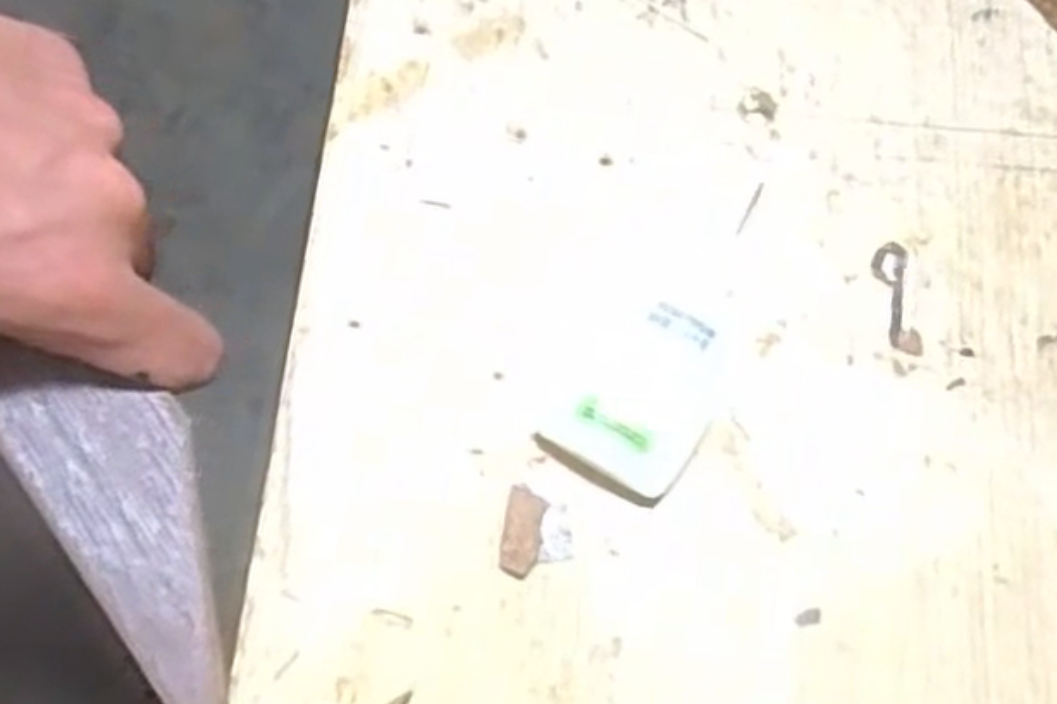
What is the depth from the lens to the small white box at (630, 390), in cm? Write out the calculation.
Edge pixels: (694, 306), (592, 476)
Real size parallel to the image plane: about 5.2 cm
Size in pixels = sqrt((694 - 592)^2 + (476 - 306)^2) = 198 px
Focal length: about 1180 px
Depth = focal length * real size / size in pixels = 1180 * 5.2 / 198 = 31.0 cm
